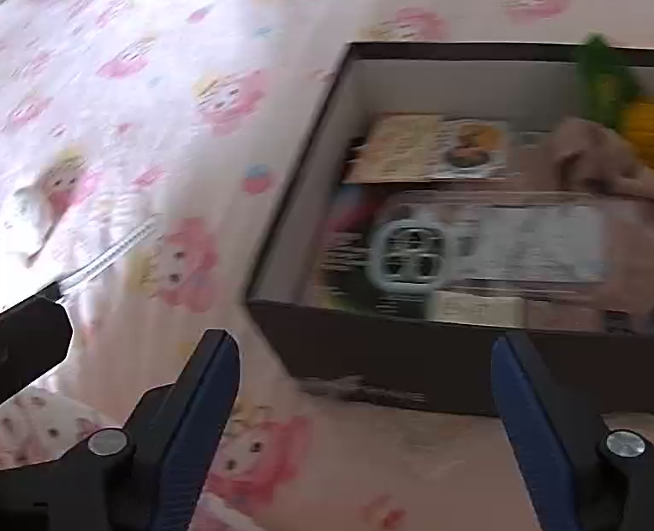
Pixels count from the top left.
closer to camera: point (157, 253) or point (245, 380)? point (245, 380)
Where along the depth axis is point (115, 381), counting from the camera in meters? 0.369 m
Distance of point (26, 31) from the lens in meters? 0.821 m
